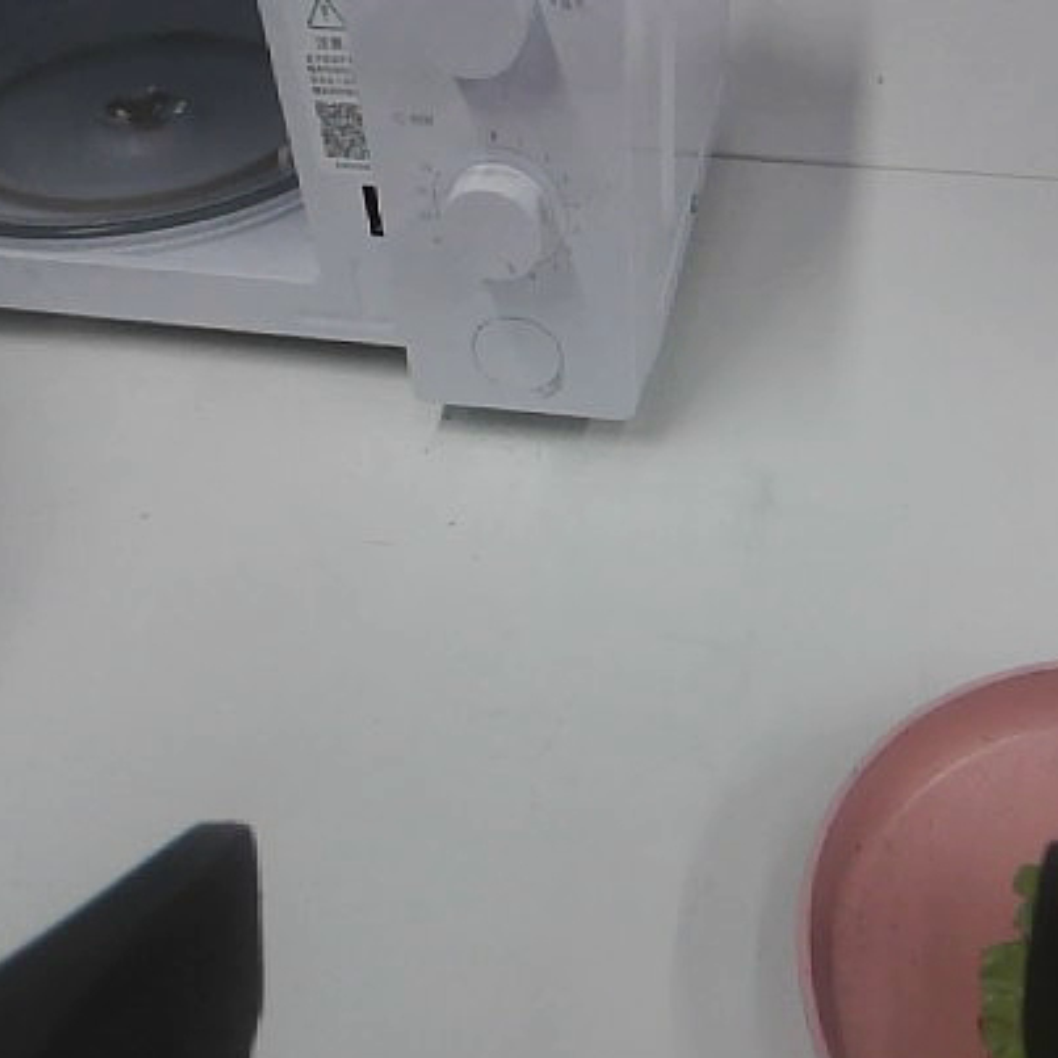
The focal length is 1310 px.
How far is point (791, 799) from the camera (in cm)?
40.6
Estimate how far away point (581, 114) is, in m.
0.428
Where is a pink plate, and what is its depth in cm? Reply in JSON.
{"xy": [1038, 754], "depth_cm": 40.7}
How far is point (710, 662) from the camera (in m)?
0.445
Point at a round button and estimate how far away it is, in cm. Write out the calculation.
Position in the image: (518, 355)
Edges: (473, 355), (560, 355)
Size in pixels = 560 - 473 = 87 px
True size: about 3.4 cm
Depth = focal length * true size / size in pixels = 1310 * 3.4 / 87 = 51.2 cm
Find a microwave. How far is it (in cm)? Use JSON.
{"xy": [455, 182], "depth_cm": 45.1}
